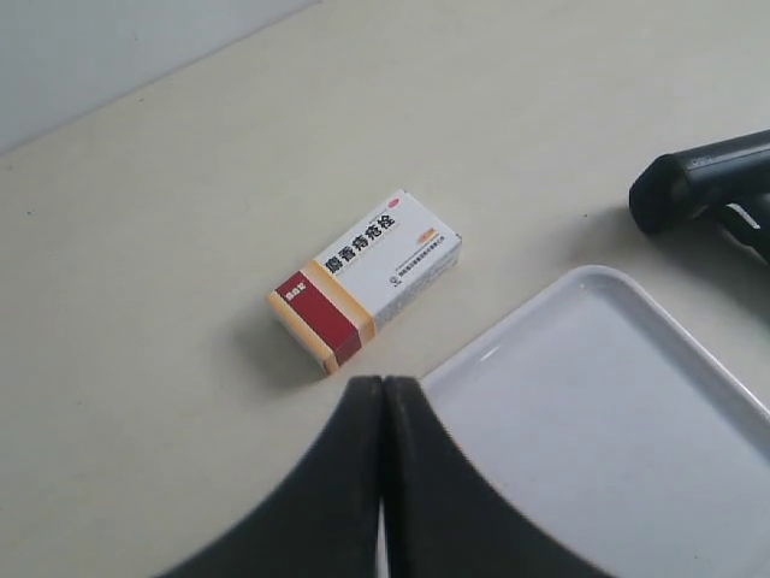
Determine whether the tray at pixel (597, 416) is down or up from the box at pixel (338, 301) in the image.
down
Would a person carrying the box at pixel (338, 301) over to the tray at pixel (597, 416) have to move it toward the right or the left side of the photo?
right
